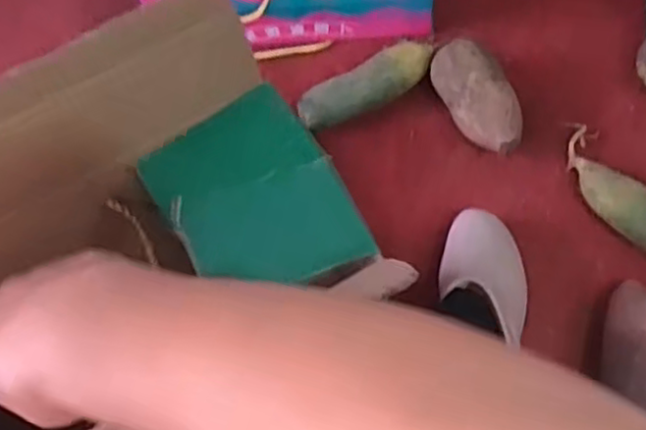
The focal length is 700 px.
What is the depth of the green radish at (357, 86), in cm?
81.8
